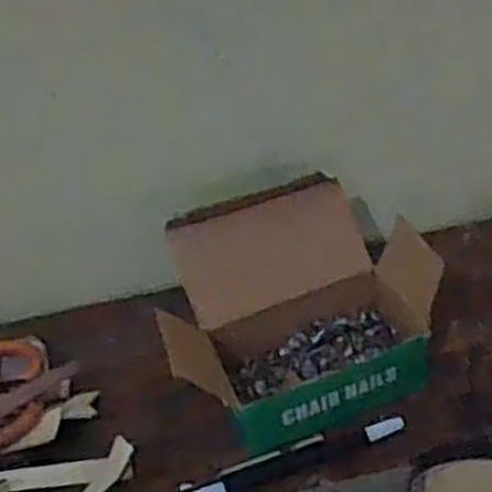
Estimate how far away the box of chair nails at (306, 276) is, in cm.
53.5
